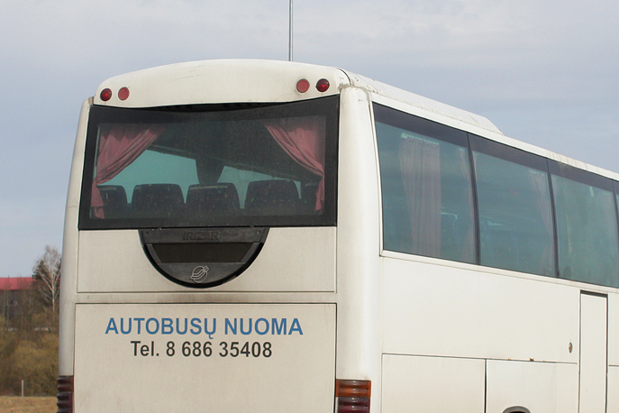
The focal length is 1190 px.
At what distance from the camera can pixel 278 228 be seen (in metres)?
8.60

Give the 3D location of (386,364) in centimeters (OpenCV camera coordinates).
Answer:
(55, 113, 849)

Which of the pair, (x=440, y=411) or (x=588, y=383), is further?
(x=588, y=383)

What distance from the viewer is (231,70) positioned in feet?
29.8

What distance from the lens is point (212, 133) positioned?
356 inches

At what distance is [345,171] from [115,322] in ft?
7.02

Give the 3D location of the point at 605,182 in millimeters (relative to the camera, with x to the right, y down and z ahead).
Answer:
(3176, -259, 12623)

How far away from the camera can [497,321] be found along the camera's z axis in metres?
9.99

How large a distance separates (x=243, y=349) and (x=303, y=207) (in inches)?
43.7

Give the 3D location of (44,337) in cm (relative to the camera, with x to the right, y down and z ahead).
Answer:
(-1723, 856, 7889)

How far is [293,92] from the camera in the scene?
8.85m

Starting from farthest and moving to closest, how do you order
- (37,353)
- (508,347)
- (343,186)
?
(37,353) → (508,347) → (343,186)

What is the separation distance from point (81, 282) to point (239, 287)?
1.37 m

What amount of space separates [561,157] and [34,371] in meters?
65.3

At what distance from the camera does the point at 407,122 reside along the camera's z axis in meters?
9.28

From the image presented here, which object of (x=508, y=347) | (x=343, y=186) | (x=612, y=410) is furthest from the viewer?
(x=612, y=410)

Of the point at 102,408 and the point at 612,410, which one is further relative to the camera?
the point at 612,410

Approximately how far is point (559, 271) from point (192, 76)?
4.10 m

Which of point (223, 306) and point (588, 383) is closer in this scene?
point (223, 306)

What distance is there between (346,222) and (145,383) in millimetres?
1978

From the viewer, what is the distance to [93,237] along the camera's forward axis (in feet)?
30.4

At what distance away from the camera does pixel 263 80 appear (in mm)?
8971

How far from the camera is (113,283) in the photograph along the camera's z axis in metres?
9.12
